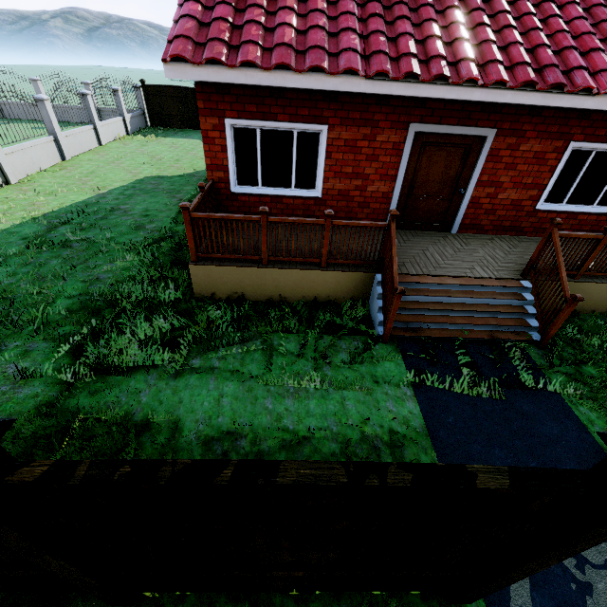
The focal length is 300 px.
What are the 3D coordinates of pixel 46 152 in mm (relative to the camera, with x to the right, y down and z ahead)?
(-10335, -6094, 12227)

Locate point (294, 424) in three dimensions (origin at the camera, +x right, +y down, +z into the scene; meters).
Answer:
(-0.12, 1.61, 4.05)

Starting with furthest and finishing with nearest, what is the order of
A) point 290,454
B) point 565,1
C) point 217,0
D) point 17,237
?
point 17,237 > point 565,1 > point 217,0 > point 290,454

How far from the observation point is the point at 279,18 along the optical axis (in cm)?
528

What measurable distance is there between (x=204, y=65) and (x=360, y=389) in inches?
225

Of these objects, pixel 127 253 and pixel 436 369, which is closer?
pixel 436 369

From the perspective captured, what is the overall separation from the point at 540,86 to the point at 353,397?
6.04m

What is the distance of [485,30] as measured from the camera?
216 inches

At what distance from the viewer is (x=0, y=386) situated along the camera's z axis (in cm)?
425

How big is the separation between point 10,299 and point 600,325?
11304 mm

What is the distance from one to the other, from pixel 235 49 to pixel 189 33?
772 millimetres

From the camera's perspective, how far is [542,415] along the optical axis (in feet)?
14.3

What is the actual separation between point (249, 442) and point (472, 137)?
7.00 m

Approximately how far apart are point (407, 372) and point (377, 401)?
81cm

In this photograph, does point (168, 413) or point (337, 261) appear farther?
point (337, 261)

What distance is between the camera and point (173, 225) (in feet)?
28.6

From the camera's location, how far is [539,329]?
6.02 metres

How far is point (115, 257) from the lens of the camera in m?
6.96

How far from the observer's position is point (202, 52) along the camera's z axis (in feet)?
16.3

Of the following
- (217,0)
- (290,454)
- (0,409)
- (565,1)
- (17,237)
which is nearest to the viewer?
(290,454)

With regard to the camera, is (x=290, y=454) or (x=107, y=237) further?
(x=107, y=237)

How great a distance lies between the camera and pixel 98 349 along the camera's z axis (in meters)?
5.00

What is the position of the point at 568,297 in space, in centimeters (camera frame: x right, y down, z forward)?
(433, -10, 496)
